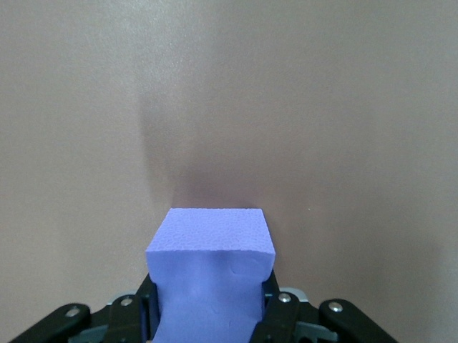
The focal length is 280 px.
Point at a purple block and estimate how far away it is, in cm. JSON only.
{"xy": [210, 257], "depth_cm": 12.6}
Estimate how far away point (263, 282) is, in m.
0.13
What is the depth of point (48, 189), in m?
0.18
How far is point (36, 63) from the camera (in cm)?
16.5
